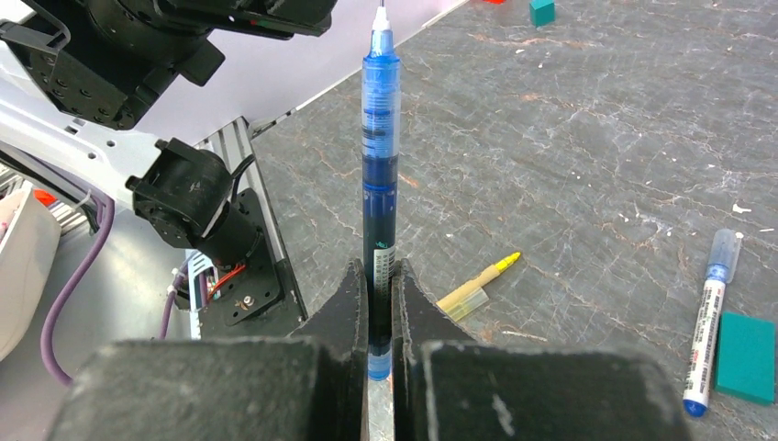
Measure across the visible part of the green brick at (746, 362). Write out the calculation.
Actual span ≈ 5.0 cm
Edge pixels: (743, 399), (750, 318)
Span in pixels = √((750 − 743)² + (399 − 318)²) = 81 px
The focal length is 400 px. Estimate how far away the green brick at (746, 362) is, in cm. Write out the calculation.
Depth = focal length × actual span ÷ span in pixels = 400 × 5.0 ÷ 81 = 24.7 cm
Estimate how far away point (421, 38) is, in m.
0.621
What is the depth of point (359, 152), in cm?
51.1
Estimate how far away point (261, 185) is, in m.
0.549
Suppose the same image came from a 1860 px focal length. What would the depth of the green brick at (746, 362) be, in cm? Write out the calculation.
Depth = focal length × actual span ÷ span in pixels = 1860 × 5.0 ÷ 81 = 114.8 cm
